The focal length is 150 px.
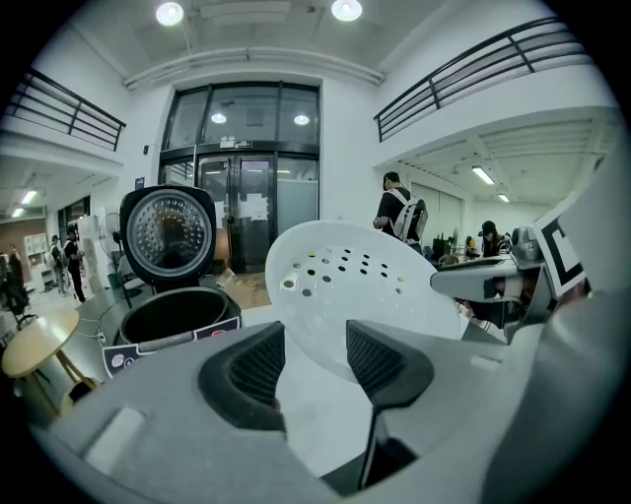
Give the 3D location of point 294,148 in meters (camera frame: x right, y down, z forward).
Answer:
(-0.398, -2.055, 2.633)

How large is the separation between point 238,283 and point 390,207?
8.418ft

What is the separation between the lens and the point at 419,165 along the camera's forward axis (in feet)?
9.577

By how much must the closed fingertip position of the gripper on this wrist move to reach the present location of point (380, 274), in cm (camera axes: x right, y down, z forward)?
(6.4, -2.7, 4.3)

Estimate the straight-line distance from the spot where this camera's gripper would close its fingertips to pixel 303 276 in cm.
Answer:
4.5

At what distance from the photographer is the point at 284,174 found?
2.767 metres

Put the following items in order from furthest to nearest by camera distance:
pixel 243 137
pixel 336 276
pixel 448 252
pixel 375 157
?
pixel 448 252 > pixel 375 157 > pixel 243 137 > pixel 336 276

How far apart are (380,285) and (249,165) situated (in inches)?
126.50

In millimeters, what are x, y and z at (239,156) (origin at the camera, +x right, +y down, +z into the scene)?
(-1459, -1838, 2432)

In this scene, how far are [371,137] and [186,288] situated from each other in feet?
12.639

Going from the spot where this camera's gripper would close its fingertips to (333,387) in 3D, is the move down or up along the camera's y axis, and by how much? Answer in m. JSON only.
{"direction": "down", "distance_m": 0.269}

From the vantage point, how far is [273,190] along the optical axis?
9.020 feet

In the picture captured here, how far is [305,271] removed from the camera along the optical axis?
0.466 feet

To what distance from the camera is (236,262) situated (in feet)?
9.327

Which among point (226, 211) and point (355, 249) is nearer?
point (355, 249)

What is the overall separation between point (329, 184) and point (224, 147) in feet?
7.185

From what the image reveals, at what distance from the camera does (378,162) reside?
2.705 metres

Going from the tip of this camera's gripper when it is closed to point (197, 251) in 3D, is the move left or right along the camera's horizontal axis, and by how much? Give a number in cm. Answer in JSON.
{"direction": "left", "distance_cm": 33.4}

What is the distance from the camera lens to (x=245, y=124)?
2328mm

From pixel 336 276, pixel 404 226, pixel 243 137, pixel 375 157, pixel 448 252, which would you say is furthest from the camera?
pixel 448 252

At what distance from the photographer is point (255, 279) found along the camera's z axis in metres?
2.634

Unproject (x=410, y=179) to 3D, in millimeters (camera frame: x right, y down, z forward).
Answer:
(2445, -1792, 3176)

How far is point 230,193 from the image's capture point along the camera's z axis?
2547 mm

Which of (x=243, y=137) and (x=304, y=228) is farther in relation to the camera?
(x=243, y=137)

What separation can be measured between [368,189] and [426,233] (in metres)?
2.424

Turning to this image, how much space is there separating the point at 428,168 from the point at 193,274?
4712mm

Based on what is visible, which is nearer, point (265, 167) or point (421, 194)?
point (265, 167)
